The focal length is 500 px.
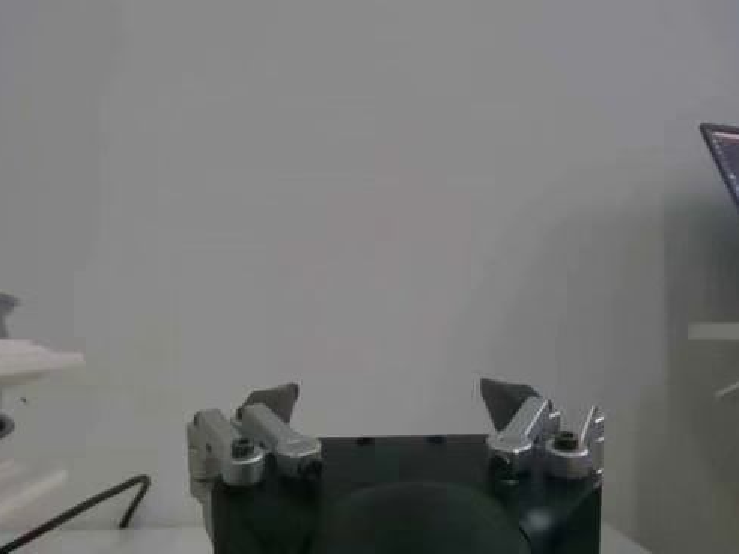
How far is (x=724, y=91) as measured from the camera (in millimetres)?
673

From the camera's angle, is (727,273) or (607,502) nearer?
(607,502)

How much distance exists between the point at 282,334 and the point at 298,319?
2.5 cm

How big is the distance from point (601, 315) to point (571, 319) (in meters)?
0.04

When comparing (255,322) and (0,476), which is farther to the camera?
(255,322)

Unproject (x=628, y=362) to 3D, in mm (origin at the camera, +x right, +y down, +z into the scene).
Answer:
(321, 105, 604)

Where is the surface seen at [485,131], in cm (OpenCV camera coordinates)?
(14.4, -17.9, 61.4)

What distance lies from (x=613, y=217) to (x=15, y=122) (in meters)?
0.71

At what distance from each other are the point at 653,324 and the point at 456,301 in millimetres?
260

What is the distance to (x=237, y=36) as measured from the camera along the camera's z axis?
0.58 meters

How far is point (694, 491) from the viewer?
595 mm

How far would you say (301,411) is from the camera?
54.6 centimetres

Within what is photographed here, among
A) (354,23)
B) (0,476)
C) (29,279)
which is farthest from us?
(354,23)

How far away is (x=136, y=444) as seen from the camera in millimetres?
523

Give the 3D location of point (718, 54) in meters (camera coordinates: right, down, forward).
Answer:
(0.485, -0.308, 0.678)

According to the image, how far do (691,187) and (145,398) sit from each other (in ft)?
2.37

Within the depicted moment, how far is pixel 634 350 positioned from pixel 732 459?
190mm

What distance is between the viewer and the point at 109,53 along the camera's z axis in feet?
1.85

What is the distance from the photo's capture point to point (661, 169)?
0.65 metres

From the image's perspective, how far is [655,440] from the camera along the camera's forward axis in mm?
596

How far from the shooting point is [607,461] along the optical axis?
0.58 metres

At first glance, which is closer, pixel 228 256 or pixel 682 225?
pixel 228 256

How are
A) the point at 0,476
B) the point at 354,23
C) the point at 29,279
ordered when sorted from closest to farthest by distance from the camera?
the point at 0,476 < the point at 29,279 < the point at 354,23
